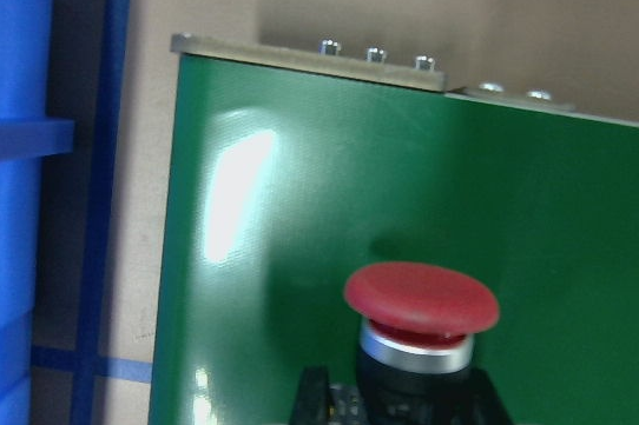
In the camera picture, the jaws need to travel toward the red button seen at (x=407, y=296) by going up.
